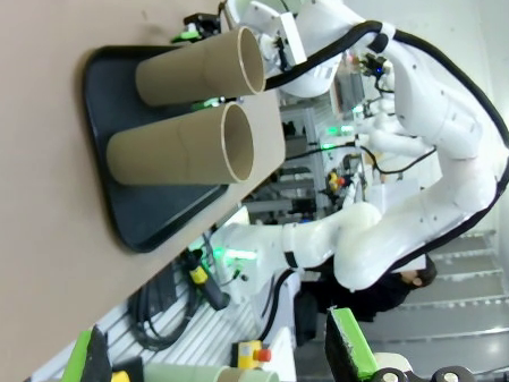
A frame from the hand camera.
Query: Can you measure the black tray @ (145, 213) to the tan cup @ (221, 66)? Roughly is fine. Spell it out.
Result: Twenty-one centimetres.
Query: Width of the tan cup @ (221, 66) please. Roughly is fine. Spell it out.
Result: Seven centimetres.
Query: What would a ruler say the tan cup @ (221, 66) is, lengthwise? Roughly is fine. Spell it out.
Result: Seventeen centimetres.
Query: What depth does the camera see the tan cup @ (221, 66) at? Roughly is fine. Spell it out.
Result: Forty-eight centimetres.
